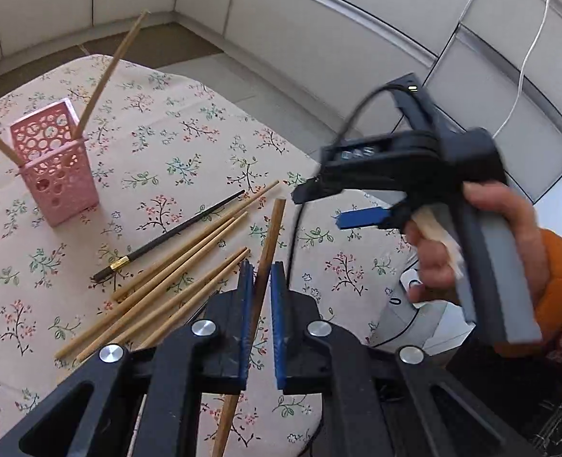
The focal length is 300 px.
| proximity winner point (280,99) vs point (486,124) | Point (486,124). |
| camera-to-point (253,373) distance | 9.8 in. |
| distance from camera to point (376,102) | 29.2 in. |
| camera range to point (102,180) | 11.9 in. |
